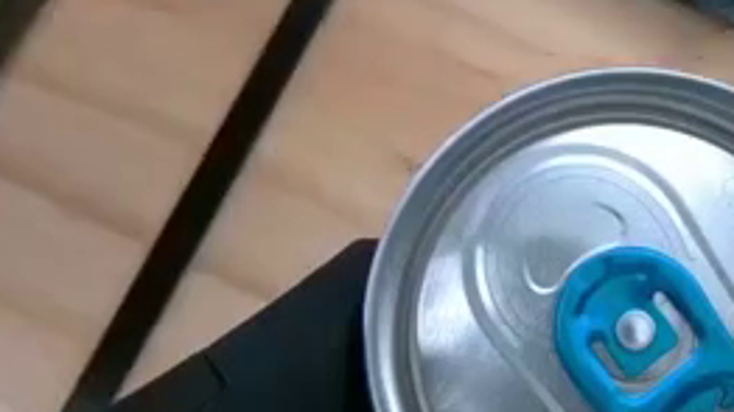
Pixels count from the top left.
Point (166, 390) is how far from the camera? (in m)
0.074 m
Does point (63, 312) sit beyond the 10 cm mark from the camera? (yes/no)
yes
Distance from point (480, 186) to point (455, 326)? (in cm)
1.4 cm
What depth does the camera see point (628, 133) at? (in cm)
9.2 cm
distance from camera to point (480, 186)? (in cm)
9.3 cm
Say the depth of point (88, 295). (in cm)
26.8 cm
